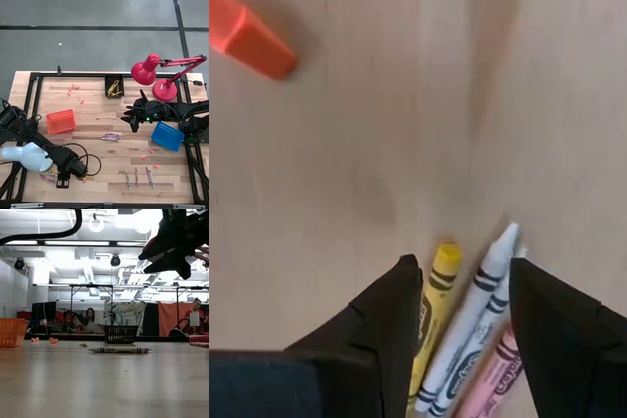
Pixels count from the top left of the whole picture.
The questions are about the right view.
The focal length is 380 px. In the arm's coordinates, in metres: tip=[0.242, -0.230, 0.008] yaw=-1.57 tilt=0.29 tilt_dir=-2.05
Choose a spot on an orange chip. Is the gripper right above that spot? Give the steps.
Orange chip: pixel (232, 34)
Where the gripper would land: (448, 239)
Gap right in the image ≈ -0.050 m
Gap up in the image ≈ 0.065 m
Image right, in the arm's axes = (cos(yaw), sin(yaw)) = (cos(-1.57), sin(-1.57)) = (0.001, -1.000)
Image up, in the arm's axes = (-sin(yaw), cos(yaw)) = (1.000, 0.001)
Move = gap right · image right + gap up · image up = -0.050 · (0.001, -1.000) + 0.065 · (1.000, 0.001) = (0.065, 0.050) m
Target = tip + move = (0.242, -0.230) + (0.065, 0.050) = (0.307, -0.180) m
Distance to move = √(0.065² + 0.050²) = 0.082 m
Lined up (within 0.02 m)? 0.082 ≥ 0.02, so no
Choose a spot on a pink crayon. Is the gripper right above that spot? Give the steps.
Pink crayon: pixel (493, 380)
Where the gripper would land: (448, 239)
Gap right in the image ≈ 0.024 m
Gap up in the image ≈ -0.079 m
Image right, in the arm's axes = (cos(yaw), sin(yaw)) = (cos(-1.57), sin(-1.57)) = (0.001, -1.000)
Image up, in the arm's axes = (-sin(yaw), cos(yaw)) = (1.000, 0.001)
Move = gap right · image right + gap up · image up = 0.024 · (0.001, -1.000) + (-0.079) · (1.000, 0.001) = (-0.079, -0.024) m
Target = tip + move = (0.242, -0.230) + (-0.079, -0.024) = (0.163, -0.254) m
Distance to move = √((-0.079)² + (-0.024)²) = 0.083 m
Lined up (within 0.02 m)? 0.083 ≥ 0.02, so no
